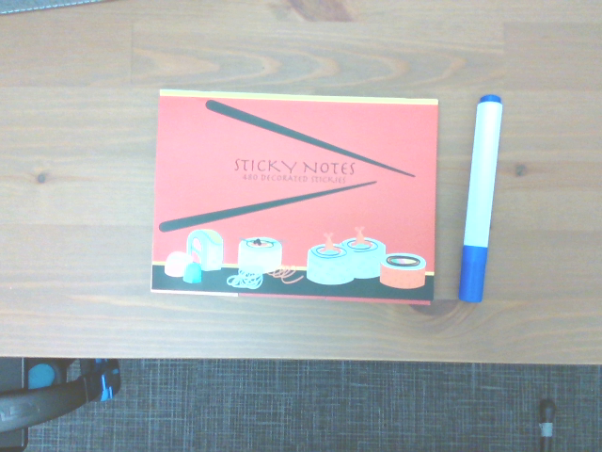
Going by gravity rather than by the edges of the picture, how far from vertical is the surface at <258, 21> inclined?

90 deg.

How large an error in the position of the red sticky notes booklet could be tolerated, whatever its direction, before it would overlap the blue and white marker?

16 millimetres.

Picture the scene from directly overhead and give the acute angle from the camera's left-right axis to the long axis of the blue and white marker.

84 deg.

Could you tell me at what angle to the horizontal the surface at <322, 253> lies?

4 deg.

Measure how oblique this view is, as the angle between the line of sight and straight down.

2 deg.

